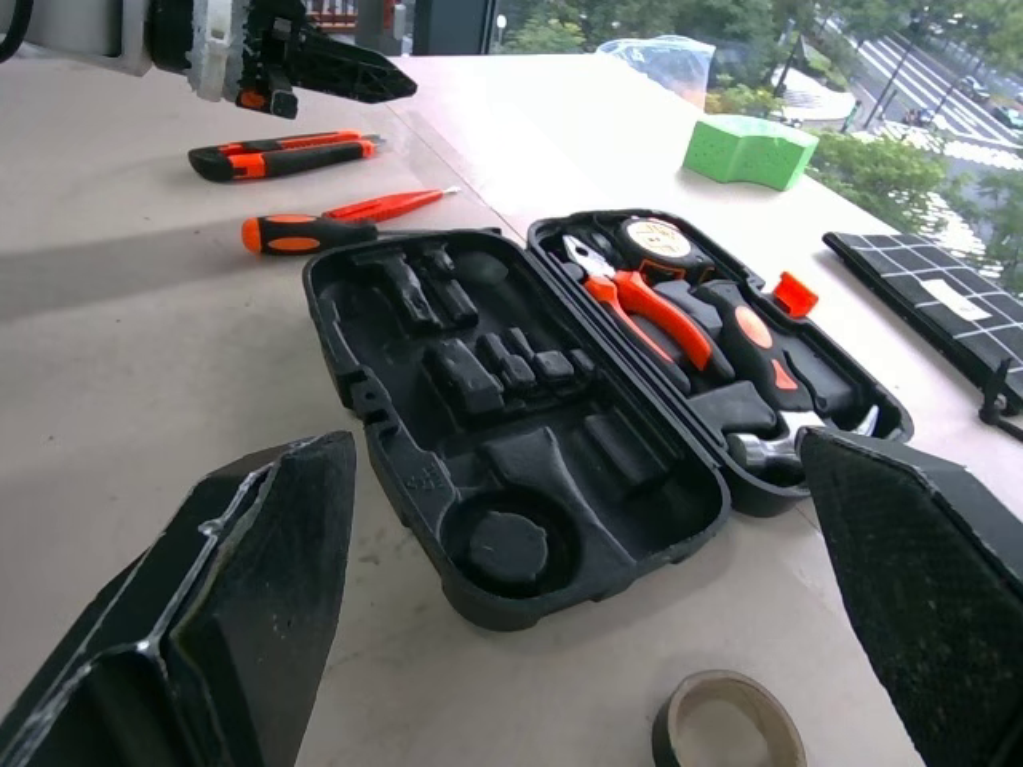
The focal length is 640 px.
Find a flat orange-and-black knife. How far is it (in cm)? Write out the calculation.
Location: (278, 154)
Endpoints: (193, 167), (377, 147)
Apparent span = sqrt((377 - 193)^2 + (167 - 147)^2) = 185 px
Real span ≈ 14.6 cm
Depth = focal length * real span / apparent span = 640 * 14.6 / 185 = 50.5 cm
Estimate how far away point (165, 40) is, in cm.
30.6
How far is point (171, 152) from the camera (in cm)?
50.1
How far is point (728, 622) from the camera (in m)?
0.279
